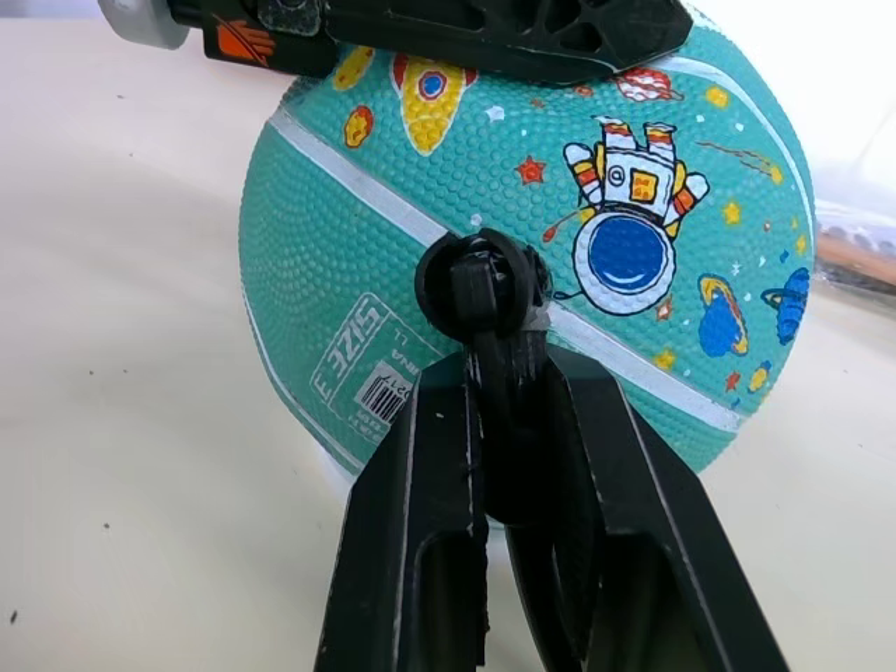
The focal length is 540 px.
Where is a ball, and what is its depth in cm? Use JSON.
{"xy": [654, 181], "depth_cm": 10.8}
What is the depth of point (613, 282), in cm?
10.6
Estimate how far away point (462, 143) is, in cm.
10.7
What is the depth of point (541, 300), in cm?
9.3
